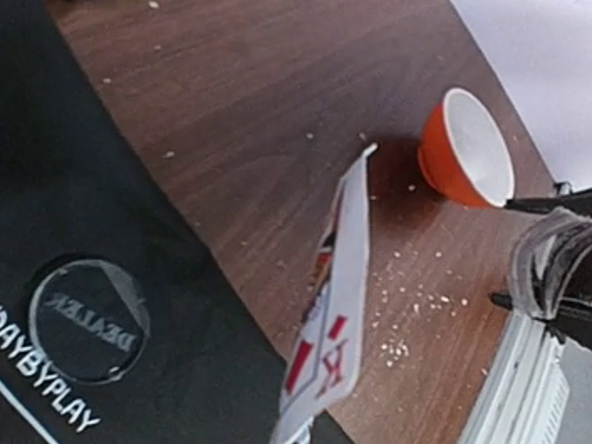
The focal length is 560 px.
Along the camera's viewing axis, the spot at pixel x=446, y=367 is 45.4 cm out.
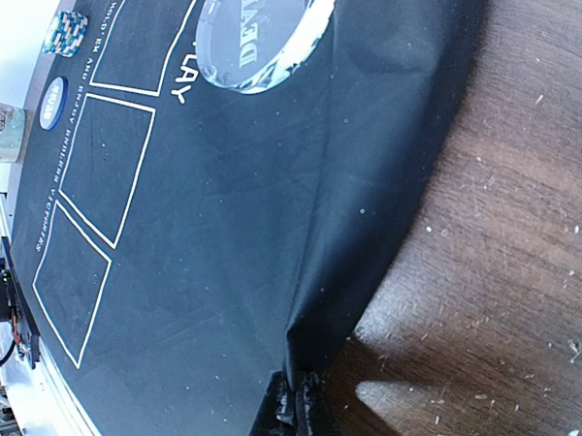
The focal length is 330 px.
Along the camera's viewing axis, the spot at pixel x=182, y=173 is 12.3 cm out.
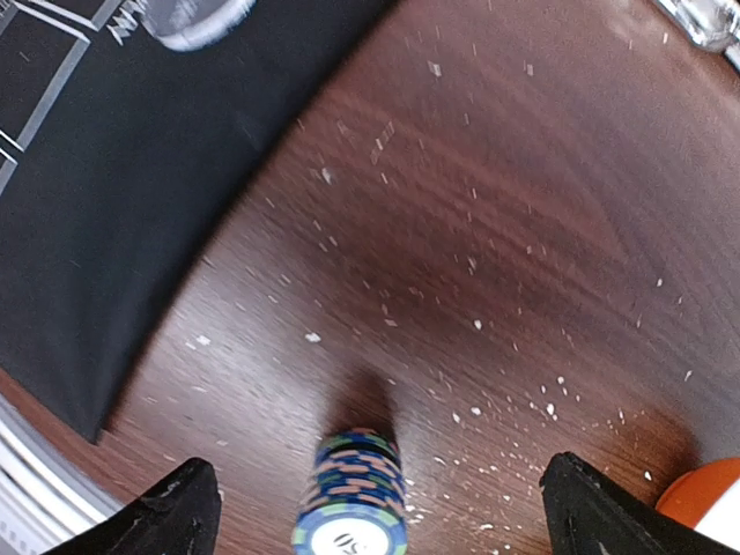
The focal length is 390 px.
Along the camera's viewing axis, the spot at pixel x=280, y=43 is 14.9 cm out.
